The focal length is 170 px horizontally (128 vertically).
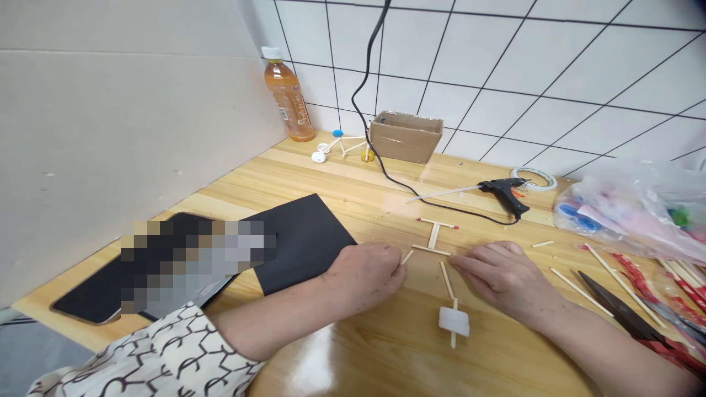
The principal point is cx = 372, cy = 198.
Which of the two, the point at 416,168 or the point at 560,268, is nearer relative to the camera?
the point at 560,268

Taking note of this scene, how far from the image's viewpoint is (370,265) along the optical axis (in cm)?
18.3

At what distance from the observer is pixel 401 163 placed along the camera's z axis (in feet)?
1.365

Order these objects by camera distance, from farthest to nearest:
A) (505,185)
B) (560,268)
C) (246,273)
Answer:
1. (505,185)
2. (560,268)
3. (246,273)

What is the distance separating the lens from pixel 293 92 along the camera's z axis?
344 millimetres

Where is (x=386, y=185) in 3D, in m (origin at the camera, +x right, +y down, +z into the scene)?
(0.029, -0.035, 0.360)

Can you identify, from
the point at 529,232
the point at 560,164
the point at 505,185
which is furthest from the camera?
the point at 560,164

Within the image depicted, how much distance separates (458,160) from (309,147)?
388mm

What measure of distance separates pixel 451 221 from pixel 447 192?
0.087 meters

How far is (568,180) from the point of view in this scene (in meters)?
0.408

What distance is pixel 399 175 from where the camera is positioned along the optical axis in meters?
0.386

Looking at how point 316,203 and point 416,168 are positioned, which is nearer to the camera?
point 316,203

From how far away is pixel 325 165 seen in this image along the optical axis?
39.5 cm

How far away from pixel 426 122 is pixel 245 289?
0.510 m

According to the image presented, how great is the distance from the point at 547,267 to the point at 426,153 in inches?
13.13

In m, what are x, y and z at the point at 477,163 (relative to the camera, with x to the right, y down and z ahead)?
(0.266, -0.118, 0.440)

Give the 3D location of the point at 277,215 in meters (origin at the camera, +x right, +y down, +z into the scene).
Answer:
(-0.165, 0.038, 0.298)

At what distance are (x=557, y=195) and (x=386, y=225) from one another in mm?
395

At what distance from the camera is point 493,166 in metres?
0.437

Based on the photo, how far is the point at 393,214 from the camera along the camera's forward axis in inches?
12.28

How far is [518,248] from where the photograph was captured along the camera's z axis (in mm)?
221

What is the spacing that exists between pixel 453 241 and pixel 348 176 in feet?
0.855

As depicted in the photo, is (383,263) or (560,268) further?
(560,268)
